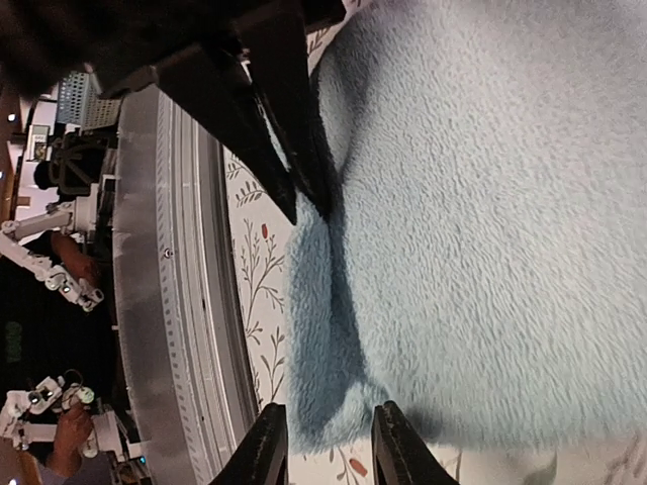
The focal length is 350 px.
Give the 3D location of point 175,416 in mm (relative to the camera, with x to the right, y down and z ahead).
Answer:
(-166, 195, 323)

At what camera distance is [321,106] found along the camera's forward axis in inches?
5.22

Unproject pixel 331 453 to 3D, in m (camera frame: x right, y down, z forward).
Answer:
(0.003, 0.102, 0.144)

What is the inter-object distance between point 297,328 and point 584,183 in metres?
0.103

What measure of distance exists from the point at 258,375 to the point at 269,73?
16.3cm

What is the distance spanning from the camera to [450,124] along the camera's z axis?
0.300ft

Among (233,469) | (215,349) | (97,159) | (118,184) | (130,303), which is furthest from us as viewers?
(97,159)

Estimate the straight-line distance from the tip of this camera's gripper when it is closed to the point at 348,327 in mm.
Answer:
38

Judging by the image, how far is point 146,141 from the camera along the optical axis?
0.433 metres

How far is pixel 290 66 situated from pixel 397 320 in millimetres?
86

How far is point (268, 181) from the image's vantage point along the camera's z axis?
118mm

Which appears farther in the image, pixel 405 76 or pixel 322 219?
pixel 322 219

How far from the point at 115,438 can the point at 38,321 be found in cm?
37.9

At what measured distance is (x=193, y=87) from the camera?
9.2 cm

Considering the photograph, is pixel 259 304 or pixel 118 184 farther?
pixel 118 184

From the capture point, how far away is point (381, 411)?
8.4cm

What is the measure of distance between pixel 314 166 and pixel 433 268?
5.3 cm

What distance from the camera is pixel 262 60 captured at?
0.091 meters

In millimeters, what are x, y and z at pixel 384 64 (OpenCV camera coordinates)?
(21, -61, 108)

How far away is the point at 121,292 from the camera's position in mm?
564

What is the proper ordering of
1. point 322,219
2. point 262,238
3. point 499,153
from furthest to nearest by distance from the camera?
point 262,238, point 322,219, point 499,153

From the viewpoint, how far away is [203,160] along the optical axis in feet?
0.873

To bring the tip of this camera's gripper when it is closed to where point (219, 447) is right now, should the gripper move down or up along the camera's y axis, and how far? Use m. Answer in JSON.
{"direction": "down", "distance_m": 0.117}

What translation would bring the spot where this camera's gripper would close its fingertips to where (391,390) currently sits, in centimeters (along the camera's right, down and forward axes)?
(2.1, -0.2, 1.3)

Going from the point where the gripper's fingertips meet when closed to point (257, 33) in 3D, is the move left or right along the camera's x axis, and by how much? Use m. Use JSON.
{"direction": "left", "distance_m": 0.021}

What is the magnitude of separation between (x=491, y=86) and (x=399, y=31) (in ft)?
0.134

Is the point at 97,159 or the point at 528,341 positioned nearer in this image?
the point at 528,341
